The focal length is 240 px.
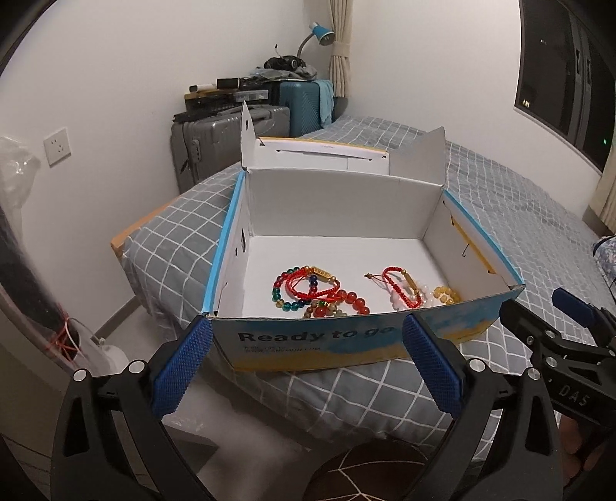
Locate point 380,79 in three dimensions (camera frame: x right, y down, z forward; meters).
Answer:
(0.415, -0.968, 1.009)

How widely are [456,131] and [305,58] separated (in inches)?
37.88

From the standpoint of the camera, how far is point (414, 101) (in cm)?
100.3

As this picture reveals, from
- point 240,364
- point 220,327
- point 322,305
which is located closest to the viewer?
point 220,327

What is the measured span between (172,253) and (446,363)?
0.39 m

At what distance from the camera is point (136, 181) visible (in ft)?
2.22

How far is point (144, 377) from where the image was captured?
2.31 inches

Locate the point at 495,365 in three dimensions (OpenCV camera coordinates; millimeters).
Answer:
(265, 156, 224)

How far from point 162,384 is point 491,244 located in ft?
1.18

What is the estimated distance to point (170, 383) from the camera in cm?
6.6

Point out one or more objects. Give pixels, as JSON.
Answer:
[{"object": "big red bead bracelet", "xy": [352, 300]}, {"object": "red cord bracelet", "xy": [308, 287]}, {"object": "multicoloured bead bracelet", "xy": [287, 293]}]

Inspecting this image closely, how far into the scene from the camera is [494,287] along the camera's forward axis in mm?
242

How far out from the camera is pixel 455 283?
12.89 inches

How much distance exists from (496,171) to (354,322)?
125.9cm

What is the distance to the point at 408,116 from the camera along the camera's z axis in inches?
42.14

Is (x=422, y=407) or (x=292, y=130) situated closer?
(x=422, y=407)

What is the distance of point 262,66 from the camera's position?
2.910 feet

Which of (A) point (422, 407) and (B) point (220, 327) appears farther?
(A) point (422, 407)
